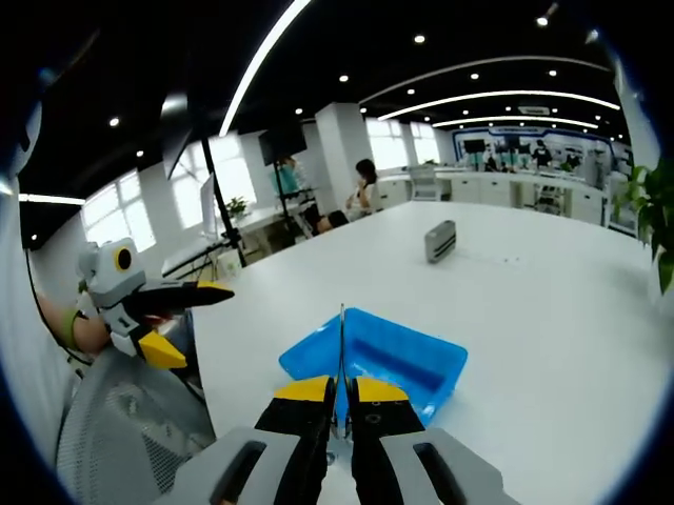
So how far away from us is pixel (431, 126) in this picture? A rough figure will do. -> It's 5.4 m away.
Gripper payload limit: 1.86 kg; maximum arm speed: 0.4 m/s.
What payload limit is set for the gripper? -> 1.86 kg
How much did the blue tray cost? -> Can't tell from the photo
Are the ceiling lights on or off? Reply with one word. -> On
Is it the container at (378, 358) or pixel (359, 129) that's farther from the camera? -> Pixel (359, 129) is more distant.
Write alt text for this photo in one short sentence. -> A gripper with yellow-marked fingers points toward a blue tray on a white table in a bright office.
